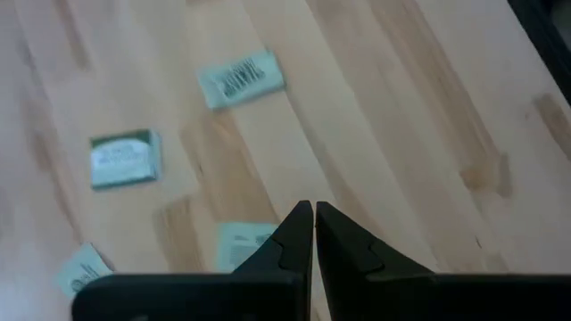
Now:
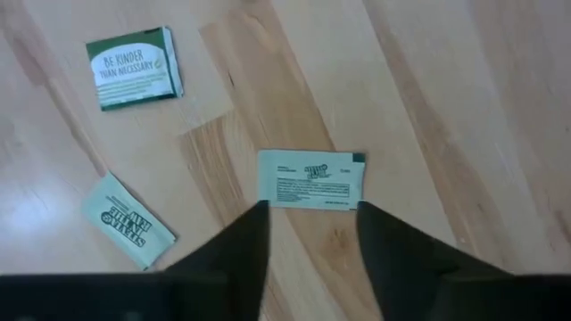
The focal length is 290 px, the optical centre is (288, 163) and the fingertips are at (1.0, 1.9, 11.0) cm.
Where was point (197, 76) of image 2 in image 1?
[174, 165]
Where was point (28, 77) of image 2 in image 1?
[38, 164]
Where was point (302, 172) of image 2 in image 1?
[253, 240]
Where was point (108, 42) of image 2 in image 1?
[107, 138]
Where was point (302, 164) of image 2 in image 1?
[254, 234]
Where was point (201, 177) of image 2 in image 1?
[168, 247]
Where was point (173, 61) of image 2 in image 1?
[156, 153]
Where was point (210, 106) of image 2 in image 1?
[181, 188]
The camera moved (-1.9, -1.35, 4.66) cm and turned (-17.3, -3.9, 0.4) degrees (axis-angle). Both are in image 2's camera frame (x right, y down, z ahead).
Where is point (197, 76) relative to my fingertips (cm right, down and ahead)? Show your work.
Same point in image 1: (174, 165)
Lens distortion: small
Without the rotation = (174, 165) rotated by (17.3, 3.9, -0.4) degrees = (192, 77)
Parallax in x = 192 - 197 = -5 px, too small to triangulate
Depth by eye ≈ 16.7 cm
Right of the camera = (x - centre x) * depth / focal length = (197 - 288) * 16.7 / 290 = -5.2 cm
Down from the camera = (y - centre y) * depth / focal length = (76 - 163) * 16.7 / 290 = -5.0 cm
From the fingertips = (right, down, depth) - fingertips = (-5.2, -5.0, 16.7) - (1.0, 1.9, 11.0) = (-6.2, -6.9, 5.7) cm
Between the fingers? no
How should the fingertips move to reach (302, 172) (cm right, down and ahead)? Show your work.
Same point in image 1: (253, 240)
Lens distortion: small
Without the rotation = (253, 240) rotated by (17.3, 3.9, -0.4) degrees = (274, 151)
Parallax in x = 274 - 302 = -28 px
Pixels from centre = 274 - 288 = -14 px
Depth = (focal length * move right - pixels from centre * move ahead) / parallax = (290 * (-1.9) - (-14) * 4.66) / (-28) = (-551 - (-65.24)) / (-28) = -485.76 / (-28) = 17.3 cm
Right of the camera = (x - centre x) * depth / focal length = (302 - 288) * 17.3 / 290 = 0.8 cm
Down from the camera = (y - centre y) * depth / focal length = (172 - 163) * 17.3 / 290 = 0.5 cm
From the fingertips = (right, down, depth) - fingertips = (0.8, 0.5, 17.3) - (1.0, 1.9, 11.0) = (-0.2, -1.4, 6.3) cm
Between the fingers? no
